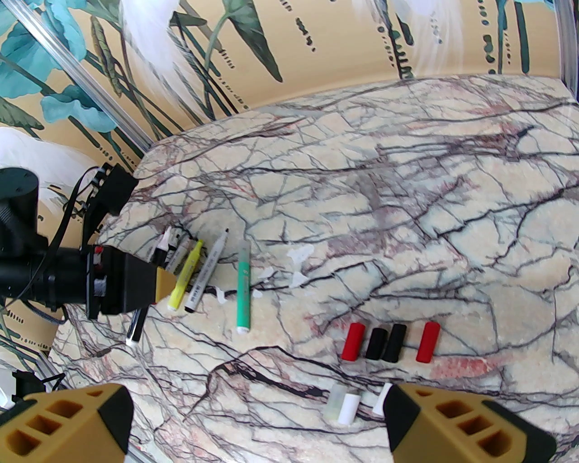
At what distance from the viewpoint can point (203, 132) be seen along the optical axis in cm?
72.1

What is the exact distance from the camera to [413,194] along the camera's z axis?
0.341 metres

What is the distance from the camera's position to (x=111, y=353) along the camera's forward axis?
0.454 metres

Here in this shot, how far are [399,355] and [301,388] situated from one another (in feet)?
0.344

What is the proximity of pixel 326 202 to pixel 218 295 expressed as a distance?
7.59 inches

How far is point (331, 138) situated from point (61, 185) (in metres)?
0.699

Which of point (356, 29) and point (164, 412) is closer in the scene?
point (164, 412)

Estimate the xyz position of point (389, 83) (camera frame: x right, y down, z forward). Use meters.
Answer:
(0.240, -0.283, 0.478)

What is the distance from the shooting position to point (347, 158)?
1.409 feet

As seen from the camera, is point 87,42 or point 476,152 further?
point 87,42

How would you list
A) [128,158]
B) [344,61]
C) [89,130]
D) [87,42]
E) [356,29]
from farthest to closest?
[128,158]
[89,130]
[87,42]
[344,61]
[356,29]

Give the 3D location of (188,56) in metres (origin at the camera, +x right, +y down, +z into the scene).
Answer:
(-0.168, -0.412, 0.599)

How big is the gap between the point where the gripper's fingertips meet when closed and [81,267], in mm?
226

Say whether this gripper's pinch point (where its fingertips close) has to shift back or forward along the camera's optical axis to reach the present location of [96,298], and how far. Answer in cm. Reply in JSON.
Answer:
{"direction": "forward", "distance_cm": 14.1}

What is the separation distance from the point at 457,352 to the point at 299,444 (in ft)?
0.583

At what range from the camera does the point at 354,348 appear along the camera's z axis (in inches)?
10.59

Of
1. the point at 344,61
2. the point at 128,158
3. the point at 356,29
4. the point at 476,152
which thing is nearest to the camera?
the point at 476,152

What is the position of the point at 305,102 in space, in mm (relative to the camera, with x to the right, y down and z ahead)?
(88, -266, 572)

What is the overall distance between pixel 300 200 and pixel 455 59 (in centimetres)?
42.5

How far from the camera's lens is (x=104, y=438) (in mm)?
64

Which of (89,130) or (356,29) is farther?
(89,130)

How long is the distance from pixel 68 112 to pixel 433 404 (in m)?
0.959

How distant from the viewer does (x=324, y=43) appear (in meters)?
0.491

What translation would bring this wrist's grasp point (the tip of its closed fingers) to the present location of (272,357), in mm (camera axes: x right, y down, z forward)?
(11, 88, 229)

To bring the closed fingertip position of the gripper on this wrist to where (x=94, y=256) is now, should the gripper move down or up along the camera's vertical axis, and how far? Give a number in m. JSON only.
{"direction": "up", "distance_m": 0.030}

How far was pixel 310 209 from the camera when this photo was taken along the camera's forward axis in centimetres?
41.2

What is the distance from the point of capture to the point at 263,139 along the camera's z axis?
566 millimetres
